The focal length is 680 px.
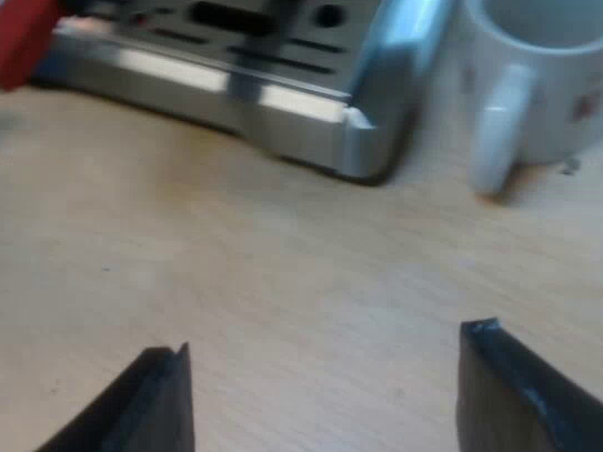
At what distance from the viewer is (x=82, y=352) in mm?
378

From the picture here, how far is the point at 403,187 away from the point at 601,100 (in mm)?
115

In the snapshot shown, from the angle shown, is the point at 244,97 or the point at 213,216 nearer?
the point at 244,97

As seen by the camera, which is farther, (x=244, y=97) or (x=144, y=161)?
(x=144, y=161)

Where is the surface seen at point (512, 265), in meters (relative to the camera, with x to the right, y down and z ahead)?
(0.115, 0.022, 0.371)

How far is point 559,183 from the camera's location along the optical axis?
39.1cm

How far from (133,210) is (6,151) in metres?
0.10

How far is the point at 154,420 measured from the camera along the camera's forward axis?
98mm

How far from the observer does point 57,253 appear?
16.10 inches

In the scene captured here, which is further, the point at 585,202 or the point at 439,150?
the point at 439,150

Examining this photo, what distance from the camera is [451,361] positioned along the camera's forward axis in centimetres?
35.1

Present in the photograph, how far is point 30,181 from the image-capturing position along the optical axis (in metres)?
0.43

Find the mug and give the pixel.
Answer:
(548,52)

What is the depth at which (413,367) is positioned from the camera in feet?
1.16

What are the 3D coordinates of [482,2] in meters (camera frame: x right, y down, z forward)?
(0.092, -0.114, 0.349)

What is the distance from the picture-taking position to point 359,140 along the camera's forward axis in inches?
14.52

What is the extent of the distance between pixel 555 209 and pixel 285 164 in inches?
6.29

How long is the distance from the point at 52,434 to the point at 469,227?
25.2 cm
